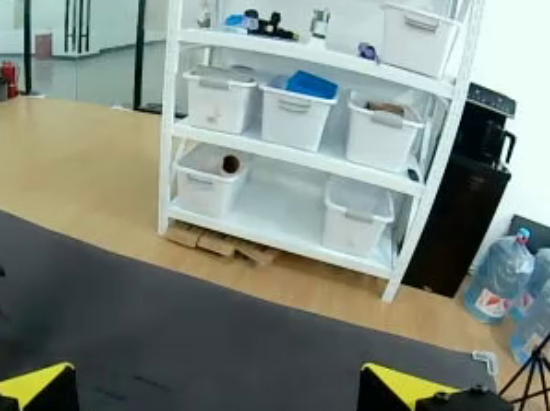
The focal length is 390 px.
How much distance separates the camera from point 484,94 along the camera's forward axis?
1592mm

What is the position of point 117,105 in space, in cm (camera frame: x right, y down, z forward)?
(-154.7, -102.2, 358.5)

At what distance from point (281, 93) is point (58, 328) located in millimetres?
1247

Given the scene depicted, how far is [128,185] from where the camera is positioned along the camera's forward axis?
88.55 inches

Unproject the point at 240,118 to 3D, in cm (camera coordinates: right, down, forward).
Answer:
(-13.4, -35.3, 155.5)

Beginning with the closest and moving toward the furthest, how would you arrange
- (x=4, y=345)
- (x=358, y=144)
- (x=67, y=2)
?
1. (x=4, y=345)
2. (x=358, y=144)
3. (x=67, y=2)

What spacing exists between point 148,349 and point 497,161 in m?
1.753

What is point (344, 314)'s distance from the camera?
1597 millimetres

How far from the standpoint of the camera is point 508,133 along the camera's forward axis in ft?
5.145

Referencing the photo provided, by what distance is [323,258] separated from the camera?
1.724 meters

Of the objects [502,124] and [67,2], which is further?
[67,2]

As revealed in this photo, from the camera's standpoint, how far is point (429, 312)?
1.696 metres

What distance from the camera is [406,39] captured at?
1.239 m

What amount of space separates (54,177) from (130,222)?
0.755m

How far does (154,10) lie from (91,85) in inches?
41.67

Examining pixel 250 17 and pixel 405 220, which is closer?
pixel 250 17

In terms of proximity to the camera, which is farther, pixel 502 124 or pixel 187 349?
pixel 502 124

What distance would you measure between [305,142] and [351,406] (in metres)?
1.247

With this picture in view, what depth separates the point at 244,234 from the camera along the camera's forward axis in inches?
69.02

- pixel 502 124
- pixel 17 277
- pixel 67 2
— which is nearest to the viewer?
pixel 17 277

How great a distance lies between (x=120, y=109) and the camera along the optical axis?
11.592ft

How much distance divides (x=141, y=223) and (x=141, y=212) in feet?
0.367

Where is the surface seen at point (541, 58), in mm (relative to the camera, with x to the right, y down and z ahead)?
(1432, -798, 1604)
